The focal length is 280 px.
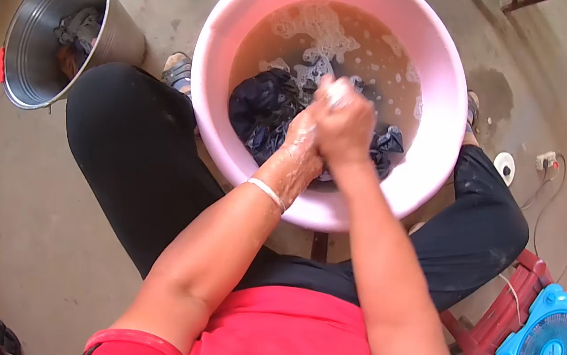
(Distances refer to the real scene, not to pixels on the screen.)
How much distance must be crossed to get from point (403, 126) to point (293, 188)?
0.434m

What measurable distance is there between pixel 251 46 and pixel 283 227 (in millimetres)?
478

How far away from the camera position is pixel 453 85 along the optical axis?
0.508 metres

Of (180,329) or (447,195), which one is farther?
(447,195)

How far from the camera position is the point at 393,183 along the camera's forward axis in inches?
24.20

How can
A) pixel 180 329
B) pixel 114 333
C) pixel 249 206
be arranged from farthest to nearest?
pixel 249 206
pixel 180 329
pixel 114 333

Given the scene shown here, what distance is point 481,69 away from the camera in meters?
0.690

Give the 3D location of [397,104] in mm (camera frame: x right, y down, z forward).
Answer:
(285, -184, 629)

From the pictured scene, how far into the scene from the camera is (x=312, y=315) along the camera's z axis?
31.2 cm

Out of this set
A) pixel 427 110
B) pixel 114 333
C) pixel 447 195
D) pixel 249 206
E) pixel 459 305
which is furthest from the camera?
pixel 459 305

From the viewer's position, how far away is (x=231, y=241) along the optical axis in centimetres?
29.2

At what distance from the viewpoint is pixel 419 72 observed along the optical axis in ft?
1.997

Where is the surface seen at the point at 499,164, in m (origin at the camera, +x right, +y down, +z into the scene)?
(0.765, -0.061, 0.749)

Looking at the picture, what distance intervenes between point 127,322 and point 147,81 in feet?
0.768

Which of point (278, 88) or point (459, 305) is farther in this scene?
point (459, 305)

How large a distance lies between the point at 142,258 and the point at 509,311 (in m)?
0.956

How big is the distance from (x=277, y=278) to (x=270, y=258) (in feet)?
0.168

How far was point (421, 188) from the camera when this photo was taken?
547 mm

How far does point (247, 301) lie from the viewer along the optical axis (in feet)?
1.025

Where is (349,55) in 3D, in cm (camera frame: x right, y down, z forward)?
(15.9, -29.2, 59.9)

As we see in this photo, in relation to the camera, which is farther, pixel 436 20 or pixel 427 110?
pixel 427 110

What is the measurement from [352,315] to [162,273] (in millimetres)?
242

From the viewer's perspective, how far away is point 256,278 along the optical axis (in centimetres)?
34.6
